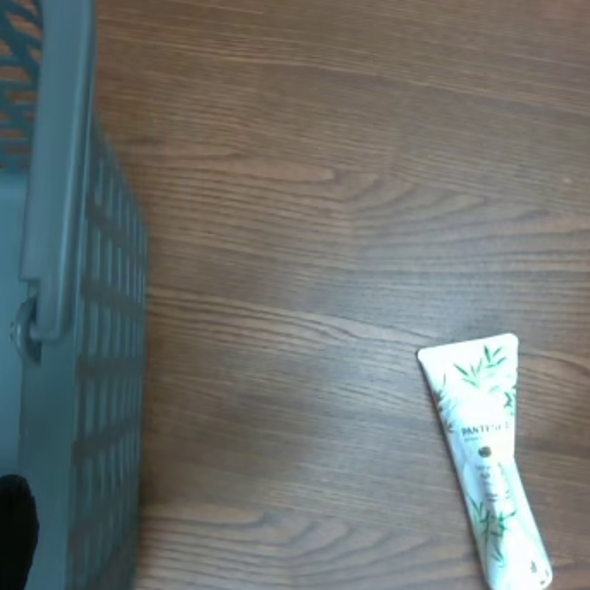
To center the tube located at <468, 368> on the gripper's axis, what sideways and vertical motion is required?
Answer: Right by 11.6 centimetres, down by 16.1 centimetres.
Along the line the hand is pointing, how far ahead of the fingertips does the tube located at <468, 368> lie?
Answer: Approx. 30.1 centimetres.
